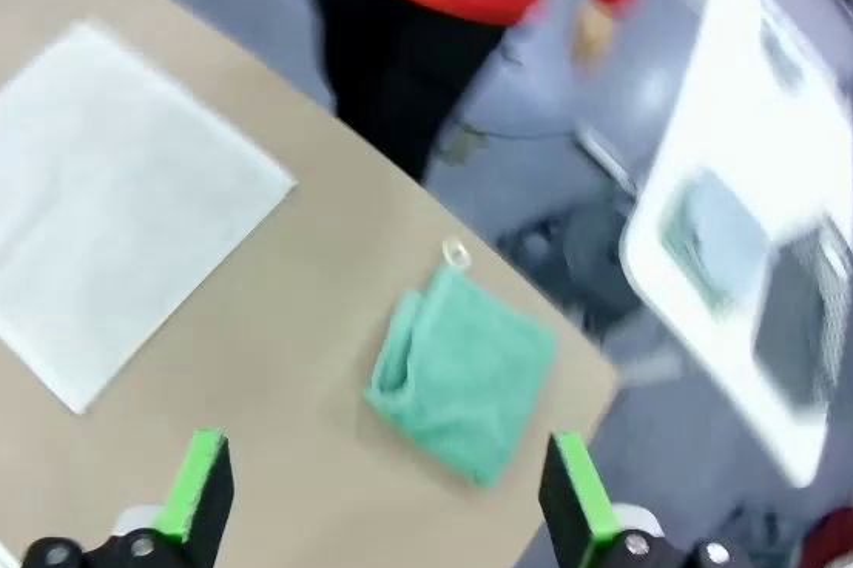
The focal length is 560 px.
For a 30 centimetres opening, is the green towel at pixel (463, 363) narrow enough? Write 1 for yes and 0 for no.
1
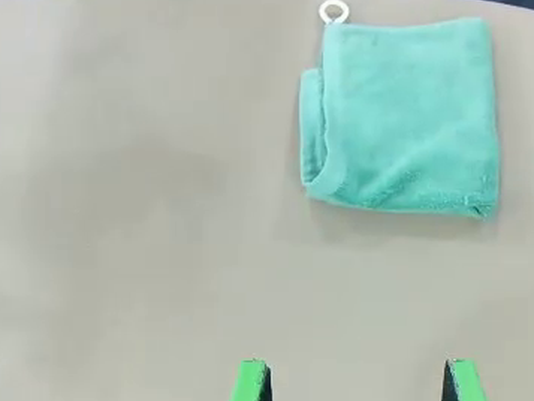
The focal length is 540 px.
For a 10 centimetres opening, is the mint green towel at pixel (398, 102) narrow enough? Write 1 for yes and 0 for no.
0
